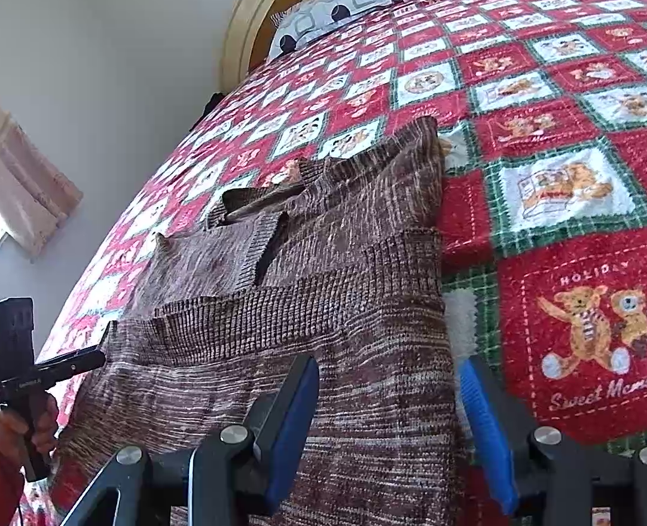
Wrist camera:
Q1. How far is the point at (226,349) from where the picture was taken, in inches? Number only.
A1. 9.0

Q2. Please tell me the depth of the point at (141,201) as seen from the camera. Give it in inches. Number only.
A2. 33.5

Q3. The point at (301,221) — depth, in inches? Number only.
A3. 12.0

